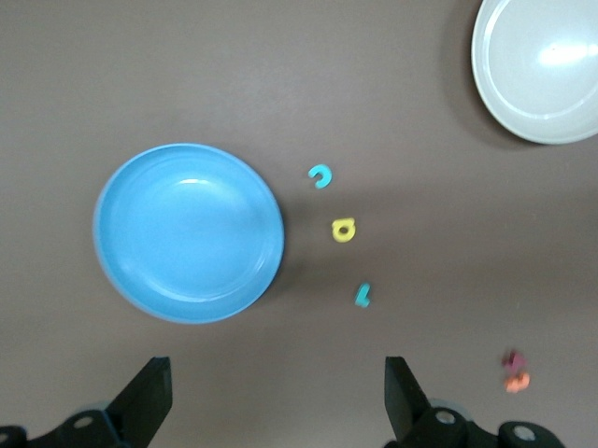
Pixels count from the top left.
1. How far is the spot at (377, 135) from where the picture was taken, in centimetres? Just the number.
39.6
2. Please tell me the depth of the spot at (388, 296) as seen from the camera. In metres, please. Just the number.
0.436
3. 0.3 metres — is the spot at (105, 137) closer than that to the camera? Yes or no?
No.
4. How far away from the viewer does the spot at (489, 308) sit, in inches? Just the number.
17.6
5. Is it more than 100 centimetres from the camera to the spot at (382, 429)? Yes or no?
No.
